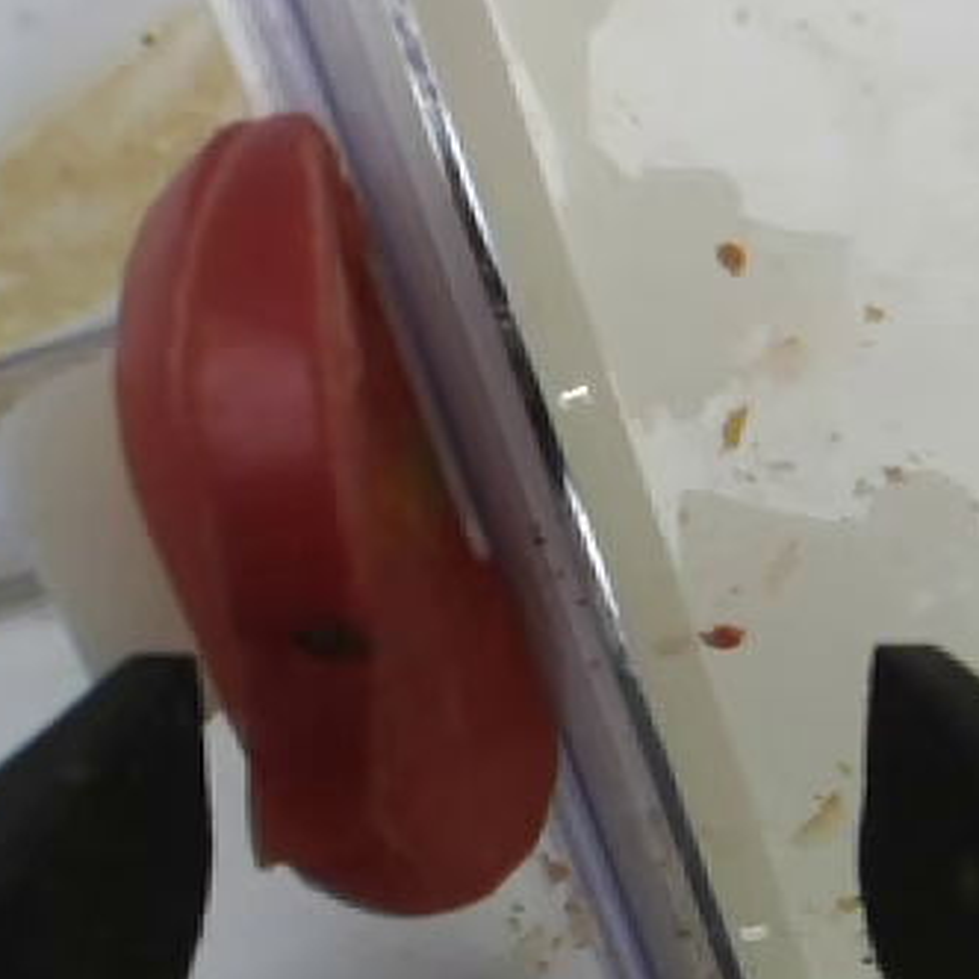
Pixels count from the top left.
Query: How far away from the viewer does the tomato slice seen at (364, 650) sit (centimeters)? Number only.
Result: 14
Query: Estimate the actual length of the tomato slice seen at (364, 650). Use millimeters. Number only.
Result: 81
